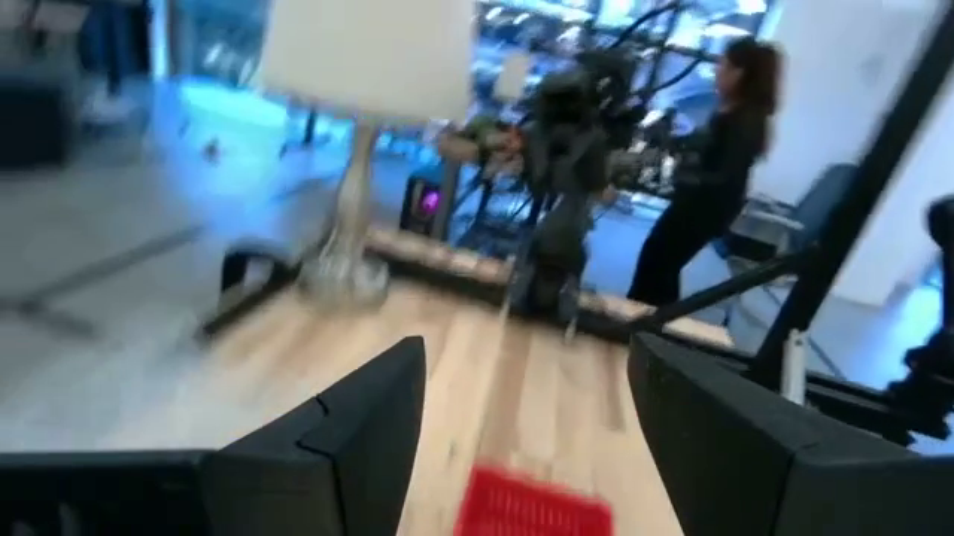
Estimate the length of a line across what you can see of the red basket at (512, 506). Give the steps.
True size ≈ 10.3 cm
Edges: (464, 501), (595, 501)
Size in the image = 595 − 464 = 131 px
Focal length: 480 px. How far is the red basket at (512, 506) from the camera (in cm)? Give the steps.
Distance = focal length × true size / size in the image = 480 × 10.3 / 131 = 37.7 cm
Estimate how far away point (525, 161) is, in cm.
49.1
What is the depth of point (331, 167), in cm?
440.0
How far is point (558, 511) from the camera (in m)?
0.37
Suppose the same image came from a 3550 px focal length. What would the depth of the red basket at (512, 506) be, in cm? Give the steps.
Distance = focal length × true size / size in the image = 3550 × 10.3 / 131 = 279.1 cm
